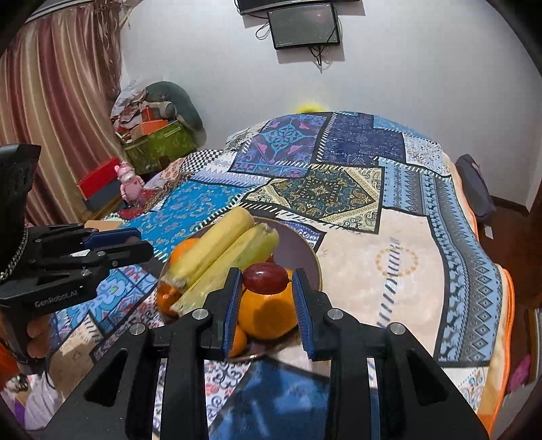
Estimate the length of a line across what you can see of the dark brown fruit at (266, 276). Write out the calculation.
Actual size: about 1.9 cm
Edges: (266, 262), (266, 294)
Size in the image = 294 - 262 = 32 px
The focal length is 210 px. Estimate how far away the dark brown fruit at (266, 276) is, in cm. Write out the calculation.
Distance from the camera = focal length * actual size / size in the image = 210 * 1.9 / 32 = 12.5 cm
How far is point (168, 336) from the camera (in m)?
0.07
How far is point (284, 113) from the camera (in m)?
1.27
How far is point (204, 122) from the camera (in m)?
1.52
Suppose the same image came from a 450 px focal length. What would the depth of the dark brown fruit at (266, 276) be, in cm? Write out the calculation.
Distance from the camera = focal length * actual size / size in the image = 450 * 1.9 / 32 = 26.7 cm
